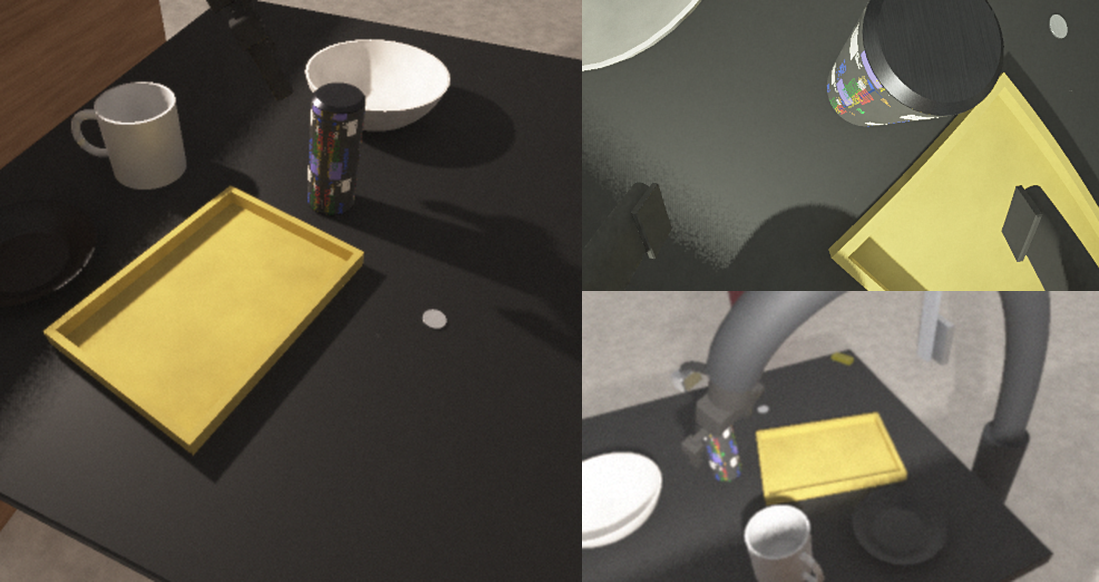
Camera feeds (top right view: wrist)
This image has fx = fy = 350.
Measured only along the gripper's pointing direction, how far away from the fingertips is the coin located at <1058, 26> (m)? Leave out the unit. 0.20
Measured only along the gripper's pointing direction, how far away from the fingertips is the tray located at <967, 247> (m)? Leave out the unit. 0.11
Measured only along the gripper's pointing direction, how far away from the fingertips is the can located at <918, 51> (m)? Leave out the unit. 0.03
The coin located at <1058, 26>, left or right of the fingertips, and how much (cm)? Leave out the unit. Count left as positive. -20
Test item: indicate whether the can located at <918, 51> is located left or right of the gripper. right
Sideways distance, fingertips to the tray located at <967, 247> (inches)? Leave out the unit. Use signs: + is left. -4
